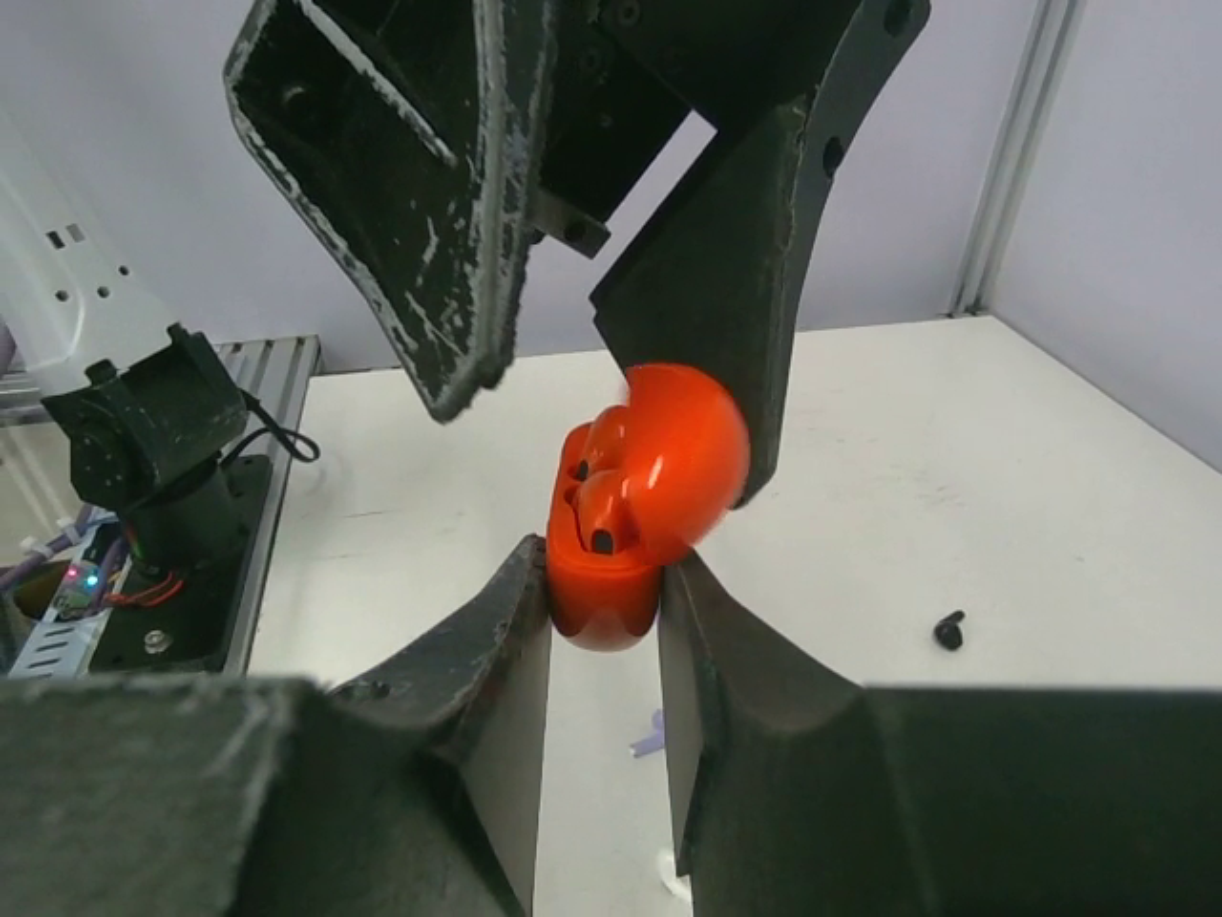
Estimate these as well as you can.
<question>What's your best estimate of how long the red case is? Answer in cm.</question>
<answer>roughly 4.7 cm</answer>
